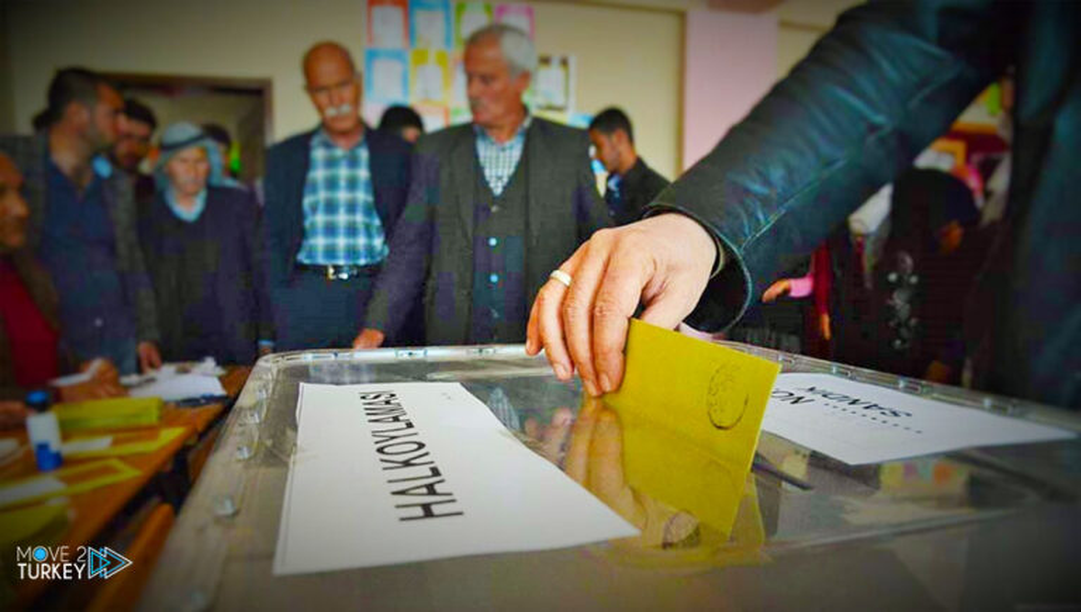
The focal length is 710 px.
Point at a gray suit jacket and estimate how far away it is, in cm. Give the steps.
Location: (452, 225)
Opposite edges: (365, 324), (587, 144)
Apparent span = sqrt((587 - 365)^2 + (324 - 144)^2) = 286 px
Physical span ≈ 71.1 cm
Distance from the camera = focal length * physical span / apparent span = 710 * 71.1 / 286 = 176.5 cm
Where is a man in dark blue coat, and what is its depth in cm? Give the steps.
Location: (330, 208)
Opposite edges: (315, 346), (346, 51)
Apparent span = sqrt((346 - 315)^2 + (346 - 51)^2) = 297 px
Physical span ≈ 81.2 cm
Distance from the camera = focal length * physical span / apparent span = 710 * 81.2 / 297 = 194.1 cm
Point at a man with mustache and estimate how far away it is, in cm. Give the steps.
Location: (486, 210)
Opposite edges: (438, 342), (531, 41)
Apparent span = sqrt((531 - 438)^2 + (342 - 41)^2) = 315 px
Physical span ≈ 77.8 cm
Distance from the camera = focal length * physical span / apparent span = 710 * 77.8 / 315 = 175.4 cm
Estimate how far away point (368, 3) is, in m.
1.683
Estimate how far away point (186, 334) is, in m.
2.038
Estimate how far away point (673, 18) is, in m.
1.858
